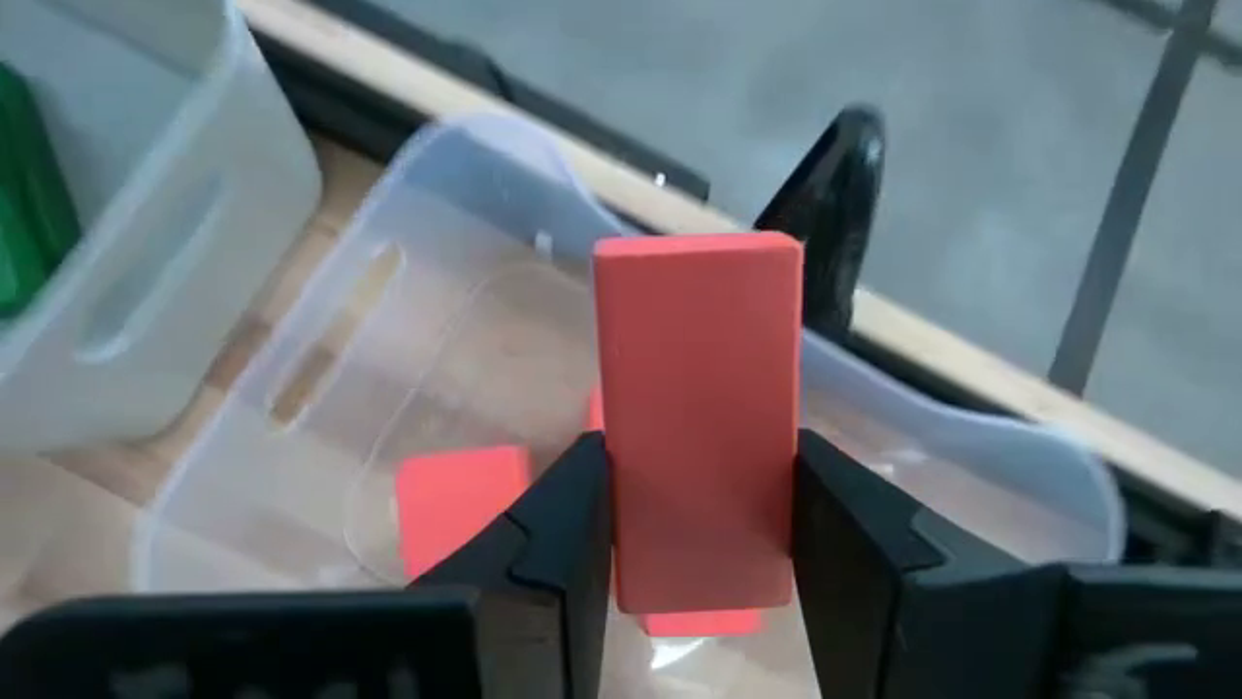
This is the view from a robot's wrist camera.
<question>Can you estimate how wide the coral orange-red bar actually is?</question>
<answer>~1.1 in</answer>
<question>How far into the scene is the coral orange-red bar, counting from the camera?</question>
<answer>~3.6 in</answer>
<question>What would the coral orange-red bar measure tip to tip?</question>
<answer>~2.3 in</answer>
